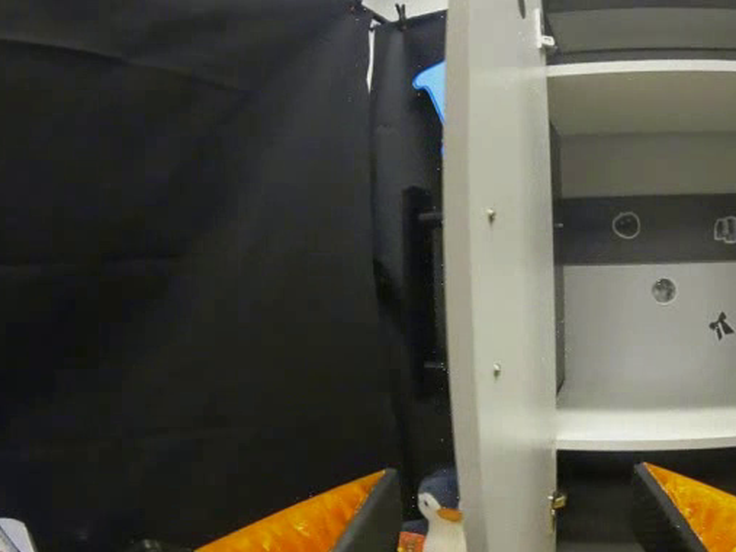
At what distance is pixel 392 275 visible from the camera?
1192mm

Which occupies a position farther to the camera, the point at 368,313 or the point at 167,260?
the point at 368,313

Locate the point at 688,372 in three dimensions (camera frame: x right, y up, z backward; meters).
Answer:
(0.462, -0.171, -0.550)

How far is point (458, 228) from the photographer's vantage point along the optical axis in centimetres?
21.9

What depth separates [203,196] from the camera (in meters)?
0.838

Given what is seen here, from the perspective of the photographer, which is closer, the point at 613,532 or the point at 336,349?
the point at 613,532

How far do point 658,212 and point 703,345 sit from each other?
239 millimetres

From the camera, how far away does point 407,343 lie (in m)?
1.193

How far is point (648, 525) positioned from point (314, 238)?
981 millimetres

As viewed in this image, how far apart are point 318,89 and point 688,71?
2.812 ft

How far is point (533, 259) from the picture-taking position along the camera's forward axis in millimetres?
333

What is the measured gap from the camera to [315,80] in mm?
1022

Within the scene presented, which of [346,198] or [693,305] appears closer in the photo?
[693,305]

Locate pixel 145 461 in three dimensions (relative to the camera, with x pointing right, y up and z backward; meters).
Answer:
(-0.440, -0.369, -0.727)

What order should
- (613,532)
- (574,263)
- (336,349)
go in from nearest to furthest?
(613,532), (574,263), (336,349)

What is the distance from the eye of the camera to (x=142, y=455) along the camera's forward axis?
72.4 cm

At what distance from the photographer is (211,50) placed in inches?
31.42

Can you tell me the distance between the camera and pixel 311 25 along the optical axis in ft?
3.233

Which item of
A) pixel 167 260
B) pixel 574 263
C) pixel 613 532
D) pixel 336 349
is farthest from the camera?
pixel 336 349

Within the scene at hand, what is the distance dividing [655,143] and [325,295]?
2.535 feet

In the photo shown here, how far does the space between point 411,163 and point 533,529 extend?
101.5cm

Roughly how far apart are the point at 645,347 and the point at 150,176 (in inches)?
34.55

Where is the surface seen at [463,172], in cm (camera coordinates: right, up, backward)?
(4.5, 5.7, -21.7)
